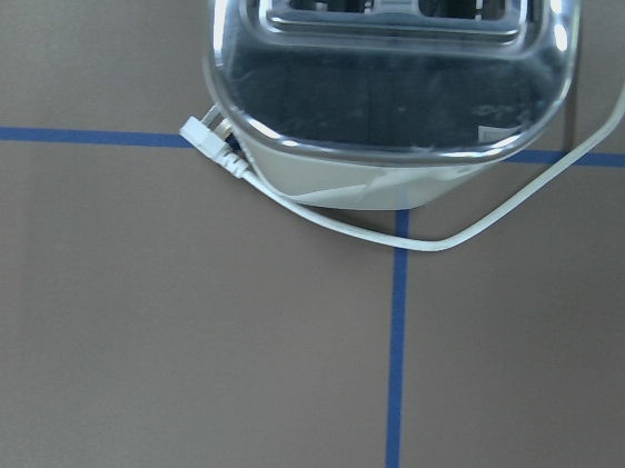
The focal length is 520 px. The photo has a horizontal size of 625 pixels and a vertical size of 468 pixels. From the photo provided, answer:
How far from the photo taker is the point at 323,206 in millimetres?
369

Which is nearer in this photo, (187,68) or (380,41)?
(380,41)

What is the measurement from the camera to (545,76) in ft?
0.666

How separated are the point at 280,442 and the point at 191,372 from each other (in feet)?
0.268

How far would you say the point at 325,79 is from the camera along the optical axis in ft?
0.664

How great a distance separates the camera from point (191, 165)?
0.386 meters

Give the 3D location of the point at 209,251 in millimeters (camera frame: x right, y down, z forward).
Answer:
(-76, 13, 381)

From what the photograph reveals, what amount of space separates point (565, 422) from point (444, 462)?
93 mm

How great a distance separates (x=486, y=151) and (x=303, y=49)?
8.2 cm

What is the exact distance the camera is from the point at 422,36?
0.204 metres

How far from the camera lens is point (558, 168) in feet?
1.234

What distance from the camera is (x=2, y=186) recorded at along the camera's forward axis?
1.262ft

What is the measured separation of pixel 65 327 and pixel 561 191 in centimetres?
38.0

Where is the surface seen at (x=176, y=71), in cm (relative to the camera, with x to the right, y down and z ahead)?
(-10.3, -12.3, 39.2)

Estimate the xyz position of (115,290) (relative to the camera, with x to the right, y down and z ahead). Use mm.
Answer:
(-145, 42, 379)

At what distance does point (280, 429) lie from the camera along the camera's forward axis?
1.219ft

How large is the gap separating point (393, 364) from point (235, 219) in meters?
0.157

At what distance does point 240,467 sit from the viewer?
37.0cm

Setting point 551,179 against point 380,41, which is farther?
point 551,179

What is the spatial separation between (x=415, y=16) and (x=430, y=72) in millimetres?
24

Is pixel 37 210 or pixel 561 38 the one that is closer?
pixel 561 38
